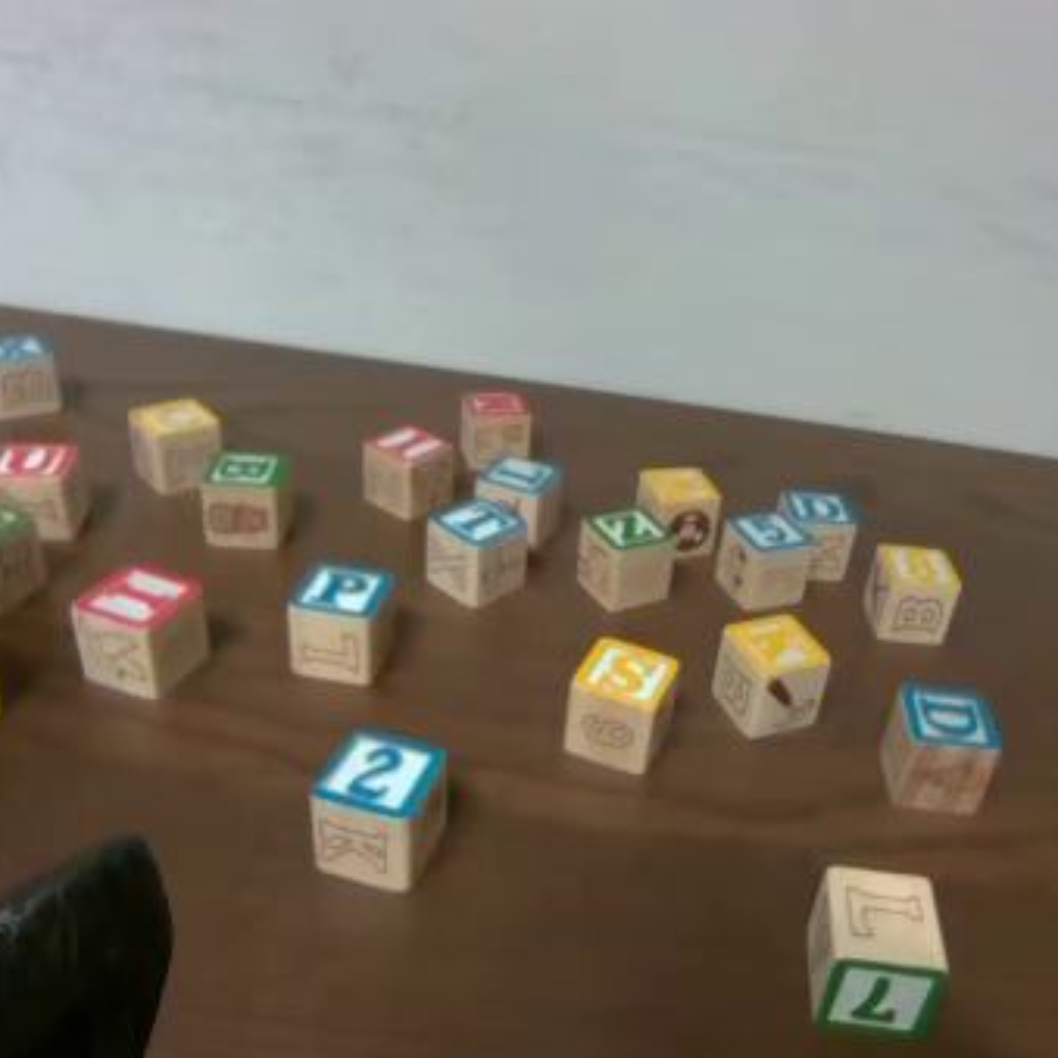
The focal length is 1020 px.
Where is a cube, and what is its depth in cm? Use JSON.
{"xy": [875, 922], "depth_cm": 26.7}
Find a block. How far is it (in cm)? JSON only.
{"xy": [382, 784], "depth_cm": 28.3}
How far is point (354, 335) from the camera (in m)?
0.611
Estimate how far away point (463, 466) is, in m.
0.508
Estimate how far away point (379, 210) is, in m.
0.573
